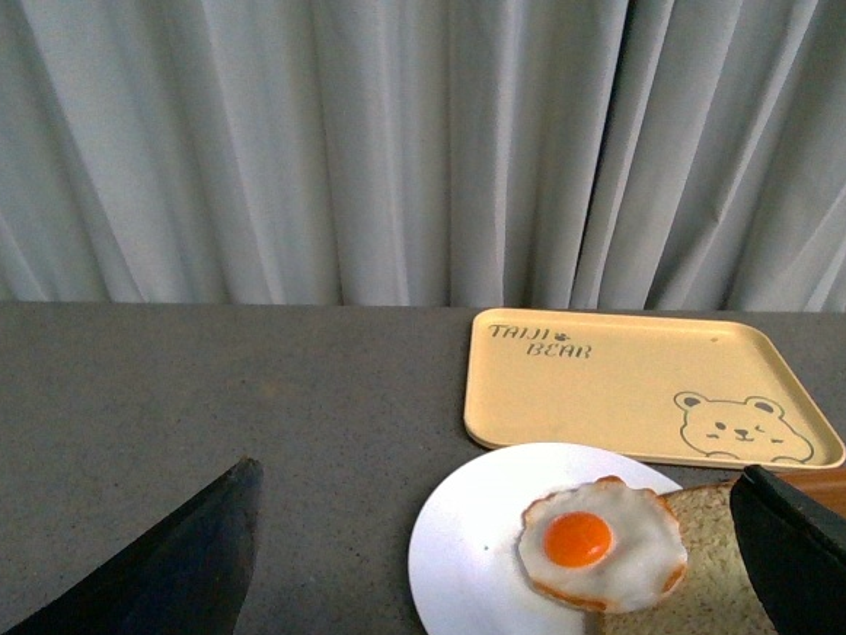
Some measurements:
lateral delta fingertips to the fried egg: 86 millimetres right.
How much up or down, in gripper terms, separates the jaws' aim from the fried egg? 202 millimetres down.
